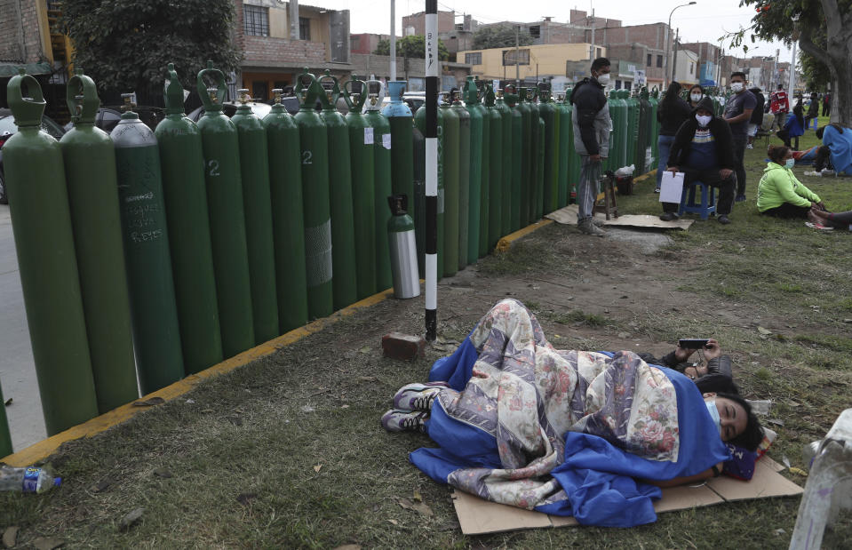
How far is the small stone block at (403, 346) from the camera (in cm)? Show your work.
Opposite edges: (381, 343), (424, 350)
True size ≈ 28.4 cm
Size in pixels = √((424 − 381)² + (350 − 343)²) = 44 px
Focal length ≈ 650 px
Depth = focal length × true size / size in pixels = 650 × 28.4 / 44 = 419.5 cm
